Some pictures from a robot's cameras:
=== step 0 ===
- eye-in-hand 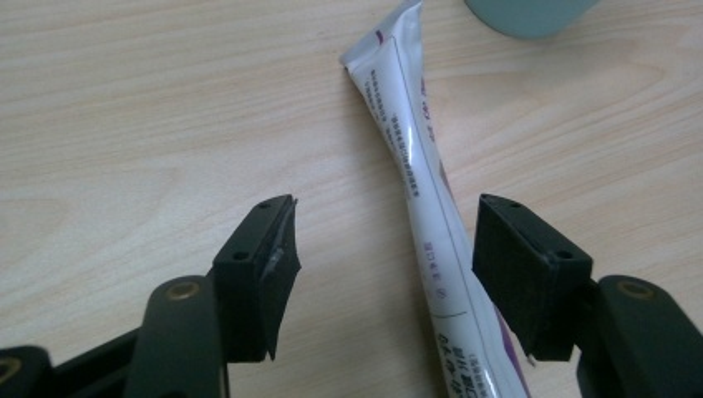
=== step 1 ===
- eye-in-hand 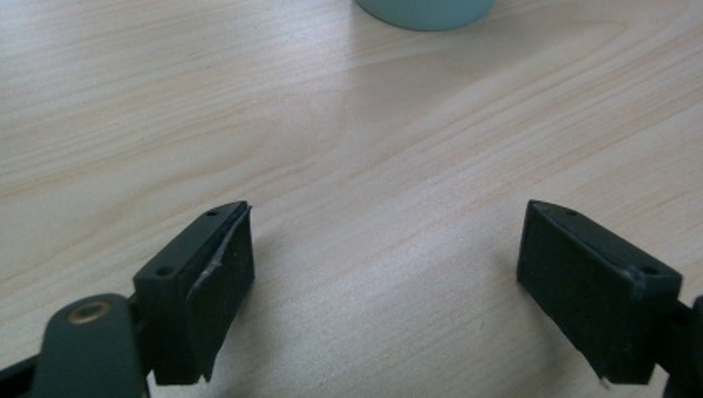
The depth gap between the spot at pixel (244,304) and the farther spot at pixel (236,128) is 0.03 m.
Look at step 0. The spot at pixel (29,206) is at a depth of 0.14 m.
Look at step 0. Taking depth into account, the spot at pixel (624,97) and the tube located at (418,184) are 0.15 m apart.
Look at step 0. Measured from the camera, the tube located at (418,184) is 0.13 m away.
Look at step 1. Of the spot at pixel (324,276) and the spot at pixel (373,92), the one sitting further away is the spot at pixel (373,92).
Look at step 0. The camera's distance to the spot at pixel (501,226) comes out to 0.09 m.
